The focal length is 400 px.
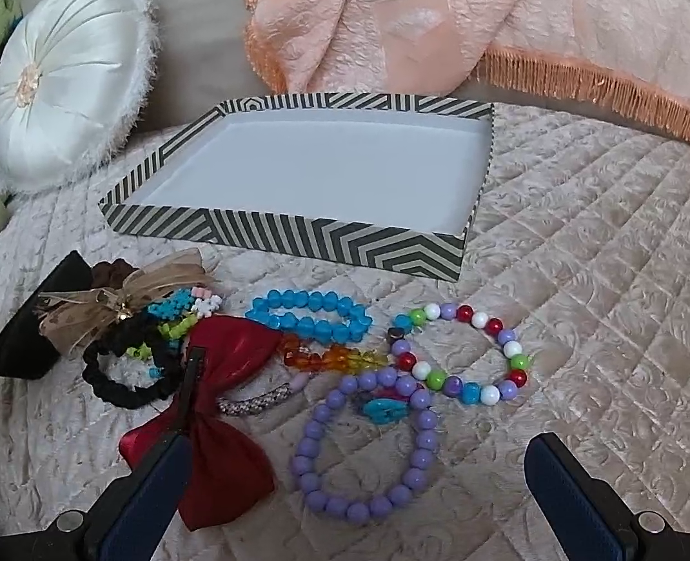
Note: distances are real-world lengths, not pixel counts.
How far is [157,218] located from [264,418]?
20.5 cm

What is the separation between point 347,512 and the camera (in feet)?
0.459

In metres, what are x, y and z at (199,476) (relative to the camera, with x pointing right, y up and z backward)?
(-0.065, -0.084, -0.151)

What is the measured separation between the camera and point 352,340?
0.210 m

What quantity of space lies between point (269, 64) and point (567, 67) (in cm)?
38.5

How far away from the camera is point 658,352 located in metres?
0.179

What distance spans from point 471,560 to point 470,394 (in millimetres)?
77

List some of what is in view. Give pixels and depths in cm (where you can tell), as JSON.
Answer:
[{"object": "multicoloured bead bracelet", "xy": [510, 350]}, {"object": "blue bead bracelet", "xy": [310, 311]}, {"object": "striped tray", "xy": [284, 236], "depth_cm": 26.4}, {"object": "black scrunchie", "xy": [123, 382], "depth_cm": 21.4}, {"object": "purple bead bracelet", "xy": [416, 479]}, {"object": "quilt", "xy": [639, 350], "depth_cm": 18.2}]

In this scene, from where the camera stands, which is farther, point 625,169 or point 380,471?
point 625,169

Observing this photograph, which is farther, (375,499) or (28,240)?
(28,240)

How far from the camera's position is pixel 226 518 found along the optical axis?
0.476ft

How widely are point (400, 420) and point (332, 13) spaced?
0.469 m

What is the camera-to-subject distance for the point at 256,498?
0.150 m

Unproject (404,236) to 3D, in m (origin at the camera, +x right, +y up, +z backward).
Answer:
(0.034, 0.025, -0.227)

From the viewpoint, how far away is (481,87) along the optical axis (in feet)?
1.448

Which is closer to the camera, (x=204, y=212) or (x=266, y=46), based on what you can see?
(x=204, y=212)

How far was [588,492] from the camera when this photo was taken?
6.8cm

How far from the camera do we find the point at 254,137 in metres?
0.434
